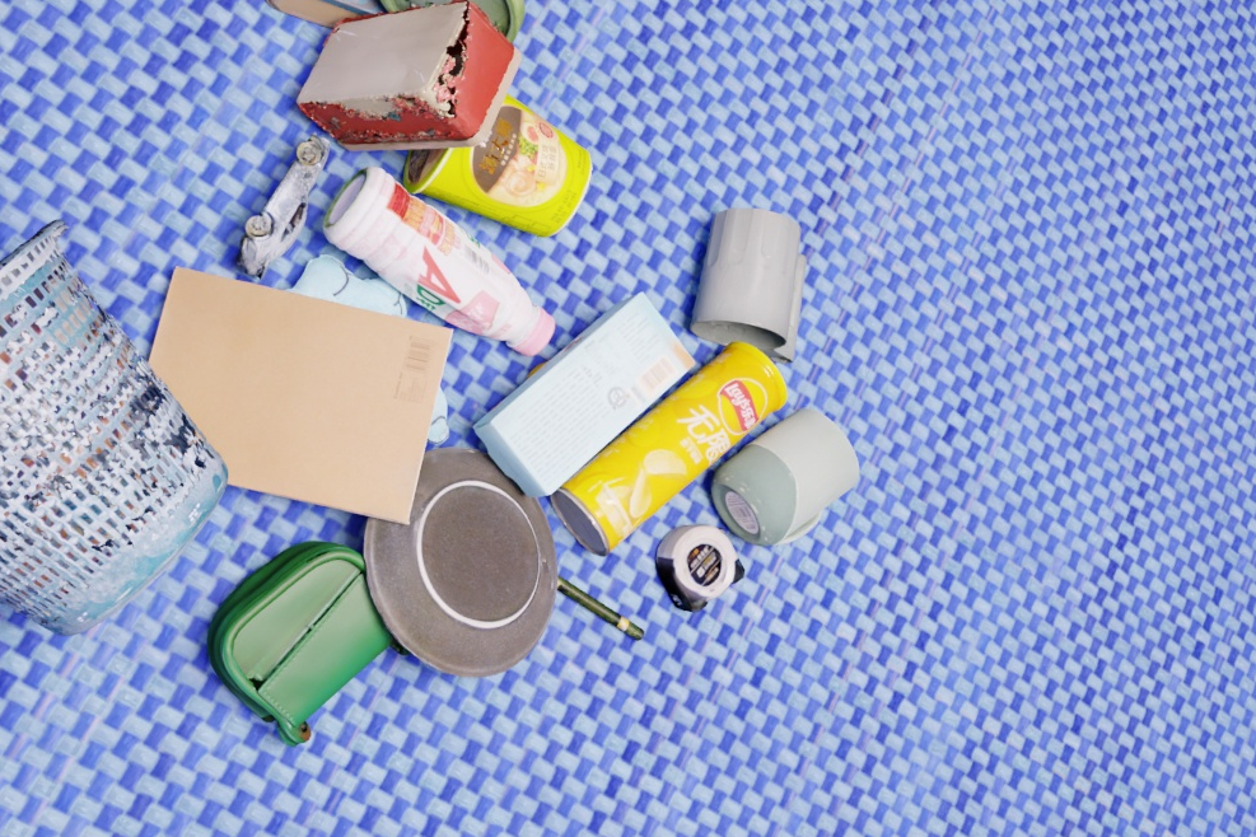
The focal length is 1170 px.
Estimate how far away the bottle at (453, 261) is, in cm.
91.3
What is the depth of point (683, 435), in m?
0.936
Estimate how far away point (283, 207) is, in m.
0.866
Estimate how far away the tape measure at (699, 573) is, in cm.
99.3
